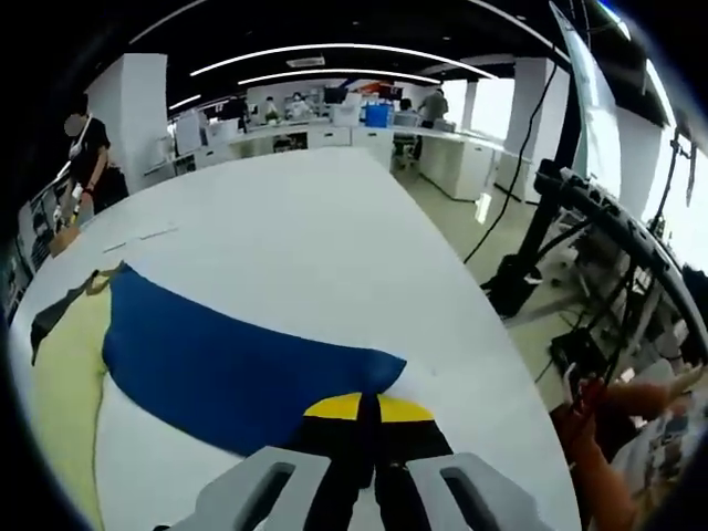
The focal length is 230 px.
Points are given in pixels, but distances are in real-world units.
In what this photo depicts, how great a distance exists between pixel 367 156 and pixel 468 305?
657mm

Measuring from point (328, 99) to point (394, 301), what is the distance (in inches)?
229.17

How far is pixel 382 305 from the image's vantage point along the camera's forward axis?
0.712 feet

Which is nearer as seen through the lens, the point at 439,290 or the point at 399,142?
the point at 439,290

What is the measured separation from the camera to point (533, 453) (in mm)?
107

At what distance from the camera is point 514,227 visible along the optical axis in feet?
7.03

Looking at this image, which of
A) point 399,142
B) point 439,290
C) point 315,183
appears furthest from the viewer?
point 399,142

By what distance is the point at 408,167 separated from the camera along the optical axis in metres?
3.44

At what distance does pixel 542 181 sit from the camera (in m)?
0.27

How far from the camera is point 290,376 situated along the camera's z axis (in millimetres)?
137

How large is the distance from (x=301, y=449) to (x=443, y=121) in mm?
4180

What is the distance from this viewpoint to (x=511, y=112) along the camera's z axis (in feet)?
7.82

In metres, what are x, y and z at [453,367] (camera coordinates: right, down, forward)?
(0.070, 0.066, 0.170)

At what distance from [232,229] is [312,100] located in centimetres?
576.9

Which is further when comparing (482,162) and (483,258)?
(482,162)

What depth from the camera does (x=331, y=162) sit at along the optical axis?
618 mm

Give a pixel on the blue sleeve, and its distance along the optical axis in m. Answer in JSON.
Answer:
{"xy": [221, 365], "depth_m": 0.143}

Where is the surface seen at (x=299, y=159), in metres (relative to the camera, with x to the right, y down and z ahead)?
(-0.213, -0.404, 0.659)
